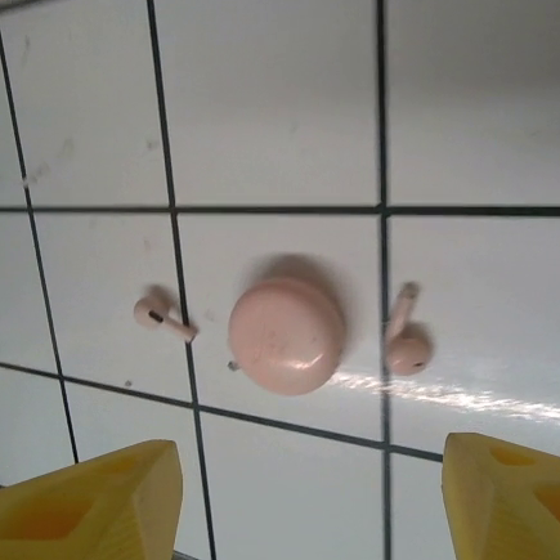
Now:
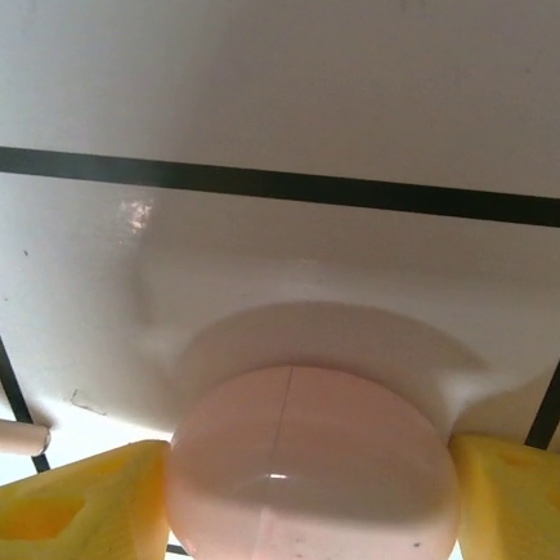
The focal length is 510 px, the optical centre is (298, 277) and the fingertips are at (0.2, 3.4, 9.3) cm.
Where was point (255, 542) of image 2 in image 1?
[257, 338]
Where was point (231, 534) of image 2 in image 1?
[249, 334]
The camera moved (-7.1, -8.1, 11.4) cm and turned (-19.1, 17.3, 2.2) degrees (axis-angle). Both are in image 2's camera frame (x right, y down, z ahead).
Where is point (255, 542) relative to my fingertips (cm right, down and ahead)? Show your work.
Match in image 1: (257, 338)
Lens distortion: small
Corrected for the turn = (257, 338) rotated by (19.1, -17.3, -2.2) degrees = (89, 168)
Parallax in y = 168 - 542 = -374 px
Pixels from centre = 168 - 277 = -109 px
Depth = (focal length × move down - pixels from centre × move ahead) / parallax = (510 × (-8.1) - (-109) × 11.4) / (-374) = (-4131 - (-1242.6)) / (-374) = -2888.4 / (-374) = 7.7 cm
Right of the camera = (x - centre x) × depth / focal length = (255 - 298) × 7.7 / 510 = -0.6 cm
Down from the camera = (y - centre y) × depth / focal length = (542 - 277) × 7.7 / 510 = 4.0 cm
From the fingertips = (right, down, depth) - fingertips = (-0.6, 4.0, 7.7) - (0.2, 3.4, 9.3) = (-0.8, 0.6, -1.6) cm
Between the fingers? yes
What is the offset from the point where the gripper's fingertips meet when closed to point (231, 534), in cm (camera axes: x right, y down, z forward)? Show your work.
Match in image 1: (249, 334)
Lens distortion: small
Corrected for the turn = (249, 334) rotated by (19.1, -17.3, -2.2) degrees = (79, 163)
Parallax in y = 163 - 534 = -371 px
Pixels from centre = 163 - 277 = -114 px
Depth = (focal length × move down - pixels from centre × move ahead) / parallax = (510 × (-8.1) - (-114) × 11.4) / (-371) = (-4131 - (-1299.6)) / (-371) = -2831.4 / (-371) = 7.6 cm
Right of the camera = (x - centre x) × depth / focal length = (231 - 298) × 7.6 / 510 = -1.0 cm
Down from the camera = (y - centre y) × depth / focal length = (534 - 277) × 7.6 / 510 = 3.8 cm
From the fingertips = (right, down, depth) - fingertips = (-1.0, 3.8, 7.6) - (0.2, 3.4, 9.3) = (-1.2, 0.4, -1.7) cm
Between the fingers? yes
